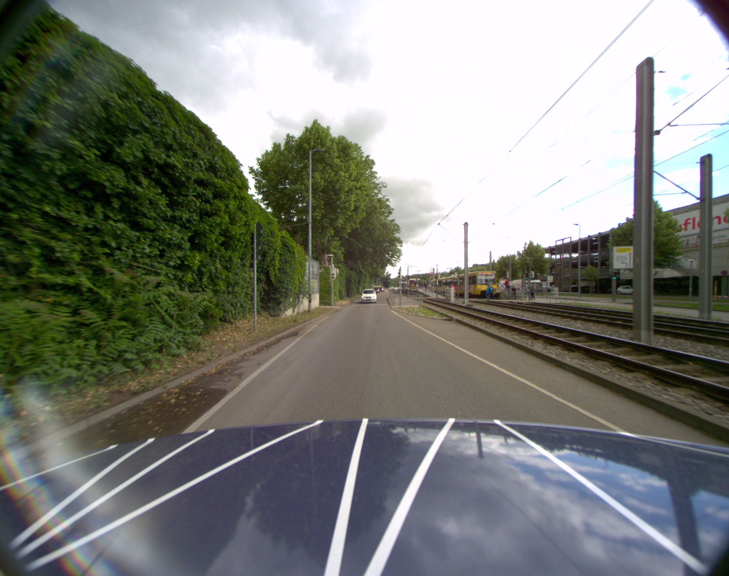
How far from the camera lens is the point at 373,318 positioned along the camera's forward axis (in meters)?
13.7

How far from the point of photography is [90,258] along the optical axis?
12.4ft

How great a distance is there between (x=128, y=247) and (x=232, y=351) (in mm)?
3104

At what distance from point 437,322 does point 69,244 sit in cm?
1105

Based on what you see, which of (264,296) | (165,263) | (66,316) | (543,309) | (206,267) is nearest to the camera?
(66,316)

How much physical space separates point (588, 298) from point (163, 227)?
4216 cm

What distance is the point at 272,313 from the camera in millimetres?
11470

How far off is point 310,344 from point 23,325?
573 centimetres

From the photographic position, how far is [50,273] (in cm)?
350

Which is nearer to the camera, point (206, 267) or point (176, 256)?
point (176, 256)

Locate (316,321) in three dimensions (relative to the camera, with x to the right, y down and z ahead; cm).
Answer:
(-251, 155, 1297)

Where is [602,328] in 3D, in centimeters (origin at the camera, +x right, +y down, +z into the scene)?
(881, 139, 952)

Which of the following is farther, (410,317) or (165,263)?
(410,317)

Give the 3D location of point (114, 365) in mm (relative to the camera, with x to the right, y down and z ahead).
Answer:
(-3692, 1094, 3756)

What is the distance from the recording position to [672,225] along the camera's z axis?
27.6 meters

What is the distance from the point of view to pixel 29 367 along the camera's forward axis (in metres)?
2.91

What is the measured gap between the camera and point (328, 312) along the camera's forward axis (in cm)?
1657

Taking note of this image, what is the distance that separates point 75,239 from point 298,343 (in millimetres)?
5475

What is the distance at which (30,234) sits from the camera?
121 inches

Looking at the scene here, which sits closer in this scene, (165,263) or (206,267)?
(165,263)

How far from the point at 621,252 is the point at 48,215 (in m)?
39.4

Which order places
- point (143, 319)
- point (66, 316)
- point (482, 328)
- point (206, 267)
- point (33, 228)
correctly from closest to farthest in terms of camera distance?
point (33, 228)
point (66, 316)
point (143, 319)
point (206, 267)
point (482, 328)

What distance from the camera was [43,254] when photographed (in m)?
3.25
